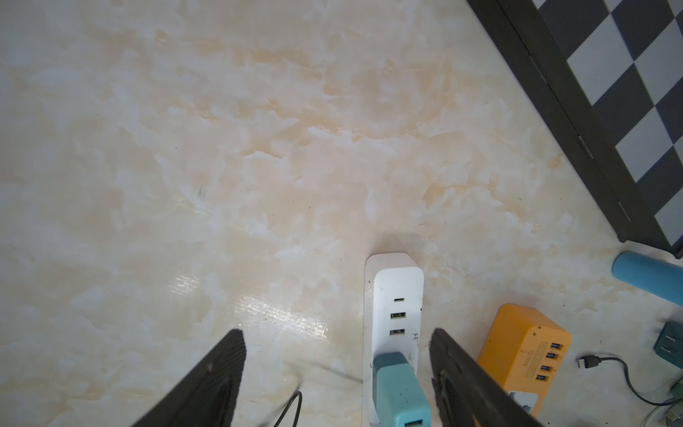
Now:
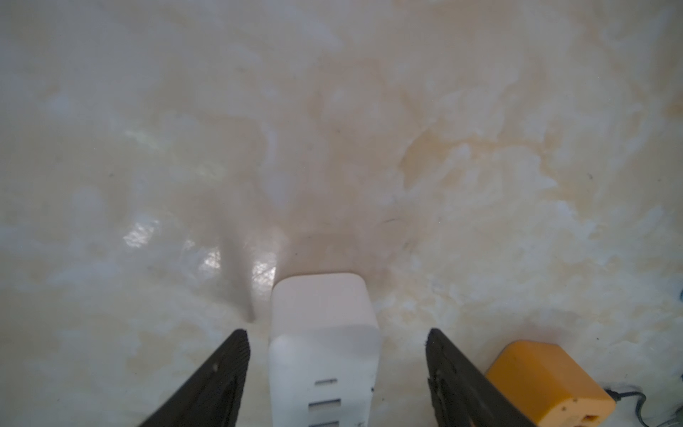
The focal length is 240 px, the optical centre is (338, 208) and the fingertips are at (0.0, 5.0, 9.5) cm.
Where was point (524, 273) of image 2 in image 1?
[498, 255]
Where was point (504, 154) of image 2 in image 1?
[472, 190]
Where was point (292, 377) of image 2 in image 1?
[383, 295]
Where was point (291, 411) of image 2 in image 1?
[382, 317]
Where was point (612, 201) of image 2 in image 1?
[538, 211]
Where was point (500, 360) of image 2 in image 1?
[497, 317]
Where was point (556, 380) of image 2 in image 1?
[530, 321]
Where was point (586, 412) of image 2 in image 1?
[552, 340]
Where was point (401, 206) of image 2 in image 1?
[425, 217]
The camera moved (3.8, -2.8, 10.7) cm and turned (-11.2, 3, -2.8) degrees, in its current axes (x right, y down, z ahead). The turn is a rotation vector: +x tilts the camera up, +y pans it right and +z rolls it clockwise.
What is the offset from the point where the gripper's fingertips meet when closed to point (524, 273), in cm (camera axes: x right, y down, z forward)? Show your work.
Same point in image 1: (498, 255)
Lens distortion: small
With the camera's turn undone = (498, 255) rotated by (11.2, -3, 2.8) degrees = (476, 214)
Disparity in y = 214 - 273 = -59 px
Pixels from centre = 214 - 208 = 6 px
Depth = (focal length · move down - pixels from centre · move ahead) / disparity = (240 · (-2.8) - 6 · 10.7) / (-59) = (-672 - 64.2) / (-59) = -736.2 / (-59) = 12.5 cm
Right of the camera ≈ 9.7 cm
Down from the camera ≈ 3.2 cm
Offset = (right, down, depth) - fingertips = (9.7, 3.2, 12.5) - (0.0, 5.0, 9.5) = (9.7, -1.8, 3.0) cm
If I closed now, would that point be between the fingertips? no
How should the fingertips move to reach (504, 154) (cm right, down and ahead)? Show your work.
Same point in image 1: (472, 190)
Lens distortion: small
With the camera's turn undone = (472, 190) rotated by (11.2, -3, 2.8) degrees = (462, 149)
Disparity in x = 462 - 504 = -42 px
Pixels from centre = 462 - 338 = 124 px
Depth = (focal length · move right - pixels from centre · move ahead) / disparity = (240 · 3.8 - 124 · 10.7) / (-42) = (912 - 1326.8) / (-42) = -414.8 / (-42) = 9.9 cm
Right of the camera = (x - centre x) · depth / focal length = (504 - 338) · 9.9 / 240 = 6.8 cm
Down from the camera = (y - centre y) · depth / focal length = (154 - 208) · 9.9 / 240 = -2.2 cm
Offset = (right, down, depth) - fingertips = (6.8, -2.2, 9.9) - (0.0, 5.0, 9.5) = (6.8, -7.2, 0.4) cm
If I closed now, would that point be between the fingertips? no
